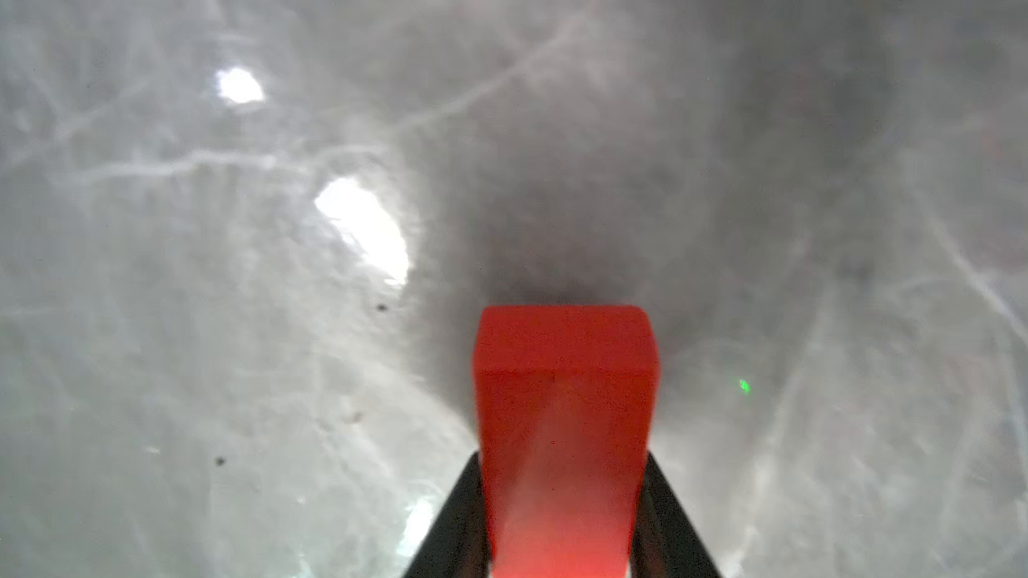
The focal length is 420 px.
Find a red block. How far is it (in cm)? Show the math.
Pixel: (567, 364)
Endpoints: (481, 444), (646, 444)
Size in the image = 646 − 481 = 165 px
Real size ≈ 2.8 cm
Distance from the camera = focal length × real size / size in the image = 420 × 2.8 / 165 = 7.1 cm
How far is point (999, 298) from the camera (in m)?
0.101
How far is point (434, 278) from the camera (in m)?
0.085
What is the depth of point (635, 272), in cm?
8.9
